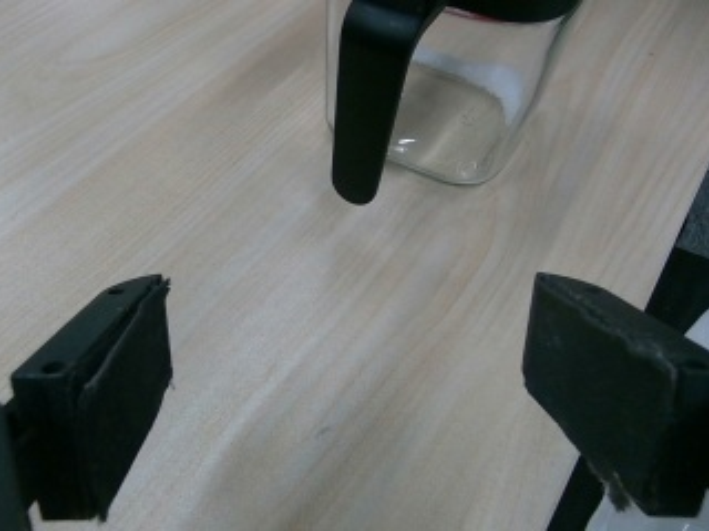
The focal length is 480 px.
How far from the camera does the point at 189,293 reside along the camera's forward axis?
155 millimetres

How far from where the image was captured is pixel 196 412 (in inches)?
5.29

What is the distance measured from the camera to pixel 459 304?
0.16 metres

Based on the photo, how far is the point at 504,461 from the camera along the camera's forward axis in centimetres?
13.3

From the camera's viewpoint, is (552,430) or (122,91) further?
(122,91)

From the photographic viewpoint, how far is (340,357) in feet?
0.48

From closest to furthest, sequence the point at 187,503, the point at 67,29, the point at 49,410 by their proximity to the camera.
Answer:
the point at 49,410
the point at 187,503
the point at 67,29

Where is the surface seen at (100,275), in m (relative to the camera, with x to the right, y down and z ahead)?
(-0.086, 0.003, 0.156)

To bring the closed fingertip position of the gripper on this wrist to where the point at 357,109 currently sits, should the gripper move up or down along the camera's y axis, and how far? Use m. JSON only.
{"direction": "up", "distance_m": 0.049}

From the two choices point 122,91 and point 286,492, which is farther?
point 122,91

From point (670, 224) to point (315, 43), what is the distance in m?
0.17

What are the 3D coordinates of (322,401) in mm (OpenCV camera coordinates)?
(-10, 39, 139)

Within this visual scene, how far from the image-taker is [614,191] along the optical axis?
0.615 ft

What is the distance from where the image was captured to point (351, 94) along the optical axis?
0.12m

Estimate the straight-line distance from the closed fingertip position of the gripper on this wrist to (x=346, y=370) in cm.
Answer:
3.9

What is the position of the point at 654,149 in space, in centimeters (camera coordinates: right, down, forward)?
(11.7, -4.6, 20.0)

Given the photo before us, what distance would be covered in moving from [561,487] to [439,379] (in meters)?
0.04

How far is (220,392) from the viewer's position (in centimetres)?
13.8

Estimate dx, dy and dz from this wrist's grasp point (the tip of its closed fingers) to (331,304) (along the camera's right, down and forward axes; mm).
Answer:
(-7, 5, 42)

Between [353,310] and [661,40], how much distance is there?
206mm

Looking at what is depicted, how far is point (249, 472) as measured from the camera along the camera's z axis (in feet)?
0.42

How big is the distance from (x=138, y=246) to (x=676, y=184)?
0.20 m

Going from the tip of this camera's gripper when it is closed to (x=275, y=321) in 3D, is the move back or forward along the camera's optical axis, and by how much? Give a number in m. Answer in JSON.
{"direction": "forward", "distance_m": 0.037}

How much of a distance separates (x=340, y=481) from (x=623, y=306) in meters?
0.08

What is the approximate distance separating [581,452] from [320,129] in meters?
0.15

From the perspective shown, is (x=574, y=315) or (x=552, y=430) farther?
(x=552, y=430)

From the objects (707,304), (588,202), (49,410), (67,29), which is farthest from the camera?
(707,304)
